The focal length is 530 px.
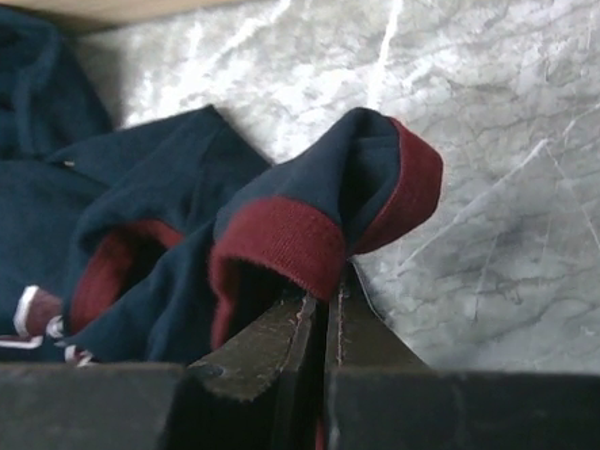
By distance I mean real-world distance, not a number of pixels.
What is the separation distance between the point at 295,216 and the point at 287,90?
0.164m

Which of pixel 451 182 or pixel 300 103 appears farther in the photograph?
pixel 300 103

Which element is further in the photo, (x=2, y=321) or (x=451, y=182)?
(x=2, y=321)

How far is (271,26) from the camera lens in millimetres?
277

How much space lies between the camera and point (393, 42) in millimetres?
256

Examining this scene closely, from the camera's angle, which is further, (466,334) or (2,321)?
(2,321)

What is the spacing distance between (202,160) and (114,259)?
0.061m

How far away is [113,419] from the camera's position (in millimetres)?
34

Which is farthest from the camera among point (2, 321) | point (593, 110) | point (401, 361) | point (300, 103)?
point (2, 321)

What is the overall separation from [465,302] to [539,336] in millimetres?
36

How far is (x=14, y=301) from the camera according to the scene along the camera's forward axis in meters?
0.284

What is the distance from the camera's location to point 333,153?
137 mm

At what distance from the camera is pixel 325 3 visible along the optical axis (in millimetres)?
267

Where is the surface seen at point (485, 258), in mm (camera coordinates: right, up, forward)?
(86, -15, 240)

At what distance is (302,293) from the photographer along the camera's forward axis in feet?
0.380

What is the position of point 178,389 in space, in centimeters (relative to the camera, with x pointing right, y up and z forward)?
(-0.8, -1.0, 3.5)

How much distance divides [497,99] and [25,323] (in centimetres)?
25.2

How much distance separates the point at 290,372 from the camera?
0.075m

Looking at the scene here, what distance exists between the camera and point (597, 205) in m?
0.224

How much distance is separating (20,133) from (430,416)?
12.44 inches

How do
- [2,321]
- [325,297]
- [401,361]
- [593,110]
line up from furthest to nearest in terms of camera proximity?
[2,321] > [593,110] > [325,297] > [401,361]

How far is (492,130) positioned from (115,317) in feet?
0.605

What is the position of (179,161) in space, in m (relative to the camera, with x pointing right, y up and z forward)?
(-0.058, 0.031, 0.262)
